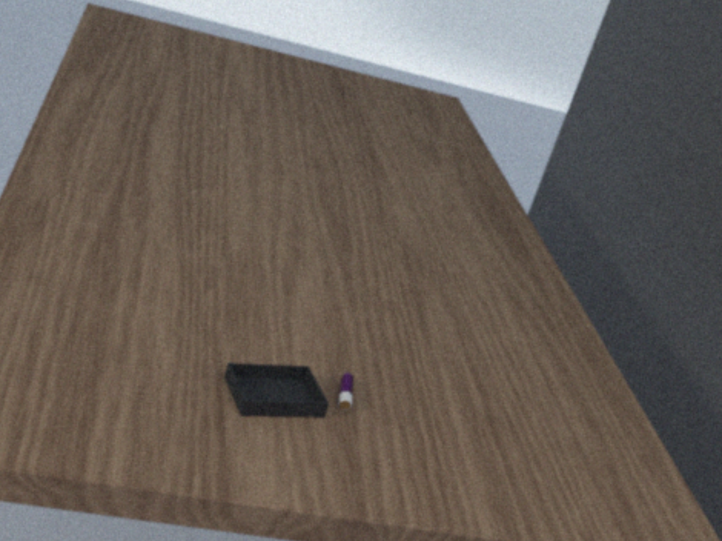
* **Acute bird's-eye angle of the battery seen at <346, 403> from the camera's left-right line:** 88°
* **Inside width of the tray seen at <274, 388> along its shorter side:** 2 inches
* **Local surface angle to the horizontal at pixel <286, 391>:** 0°
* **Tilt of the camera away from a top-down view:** 66°
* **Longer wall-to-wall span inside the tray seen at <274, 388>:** 3 inches
